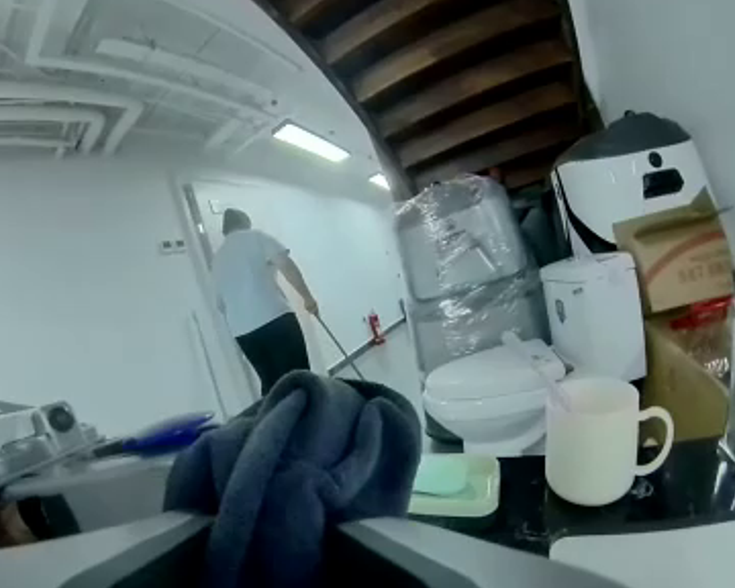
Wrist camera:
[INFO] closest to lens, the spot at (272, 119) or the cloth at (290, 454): the cloth at (290, 454)
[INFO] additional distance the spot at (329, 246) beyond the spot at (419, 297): 2.40 meters
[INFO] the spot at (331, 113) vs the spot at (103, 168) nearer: the spot at (103, 168)
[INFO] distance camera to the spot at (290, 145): 3.54 meters
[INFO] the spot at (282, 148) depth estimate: 3.43 meters
